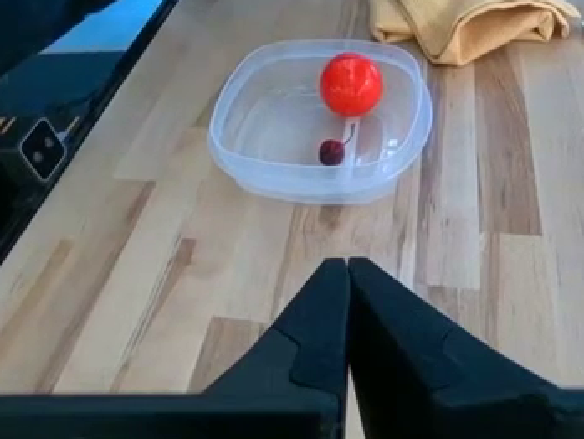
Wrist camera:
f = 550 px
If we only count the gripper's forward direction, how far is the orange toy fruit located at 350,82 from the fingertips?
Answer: 362 mm
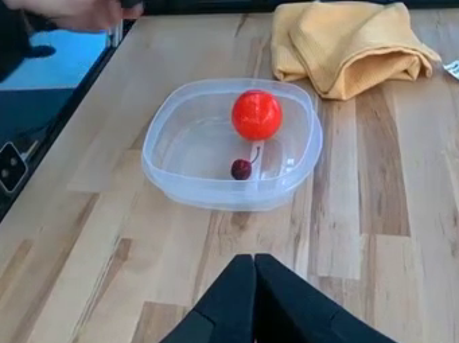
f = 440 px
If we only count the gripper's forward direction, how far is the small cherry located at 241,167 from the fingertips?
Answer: 336 mm
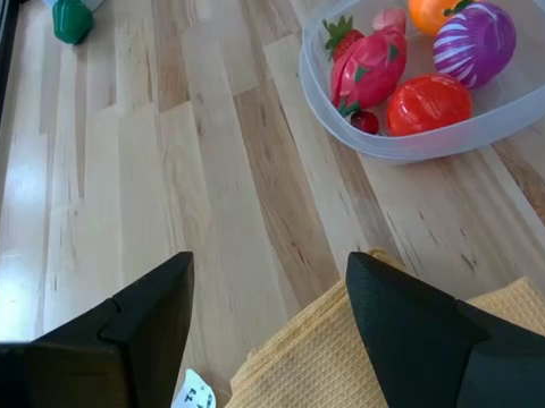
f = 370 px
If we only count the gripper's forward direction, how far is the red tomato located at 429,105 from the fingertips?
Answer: 163 mm
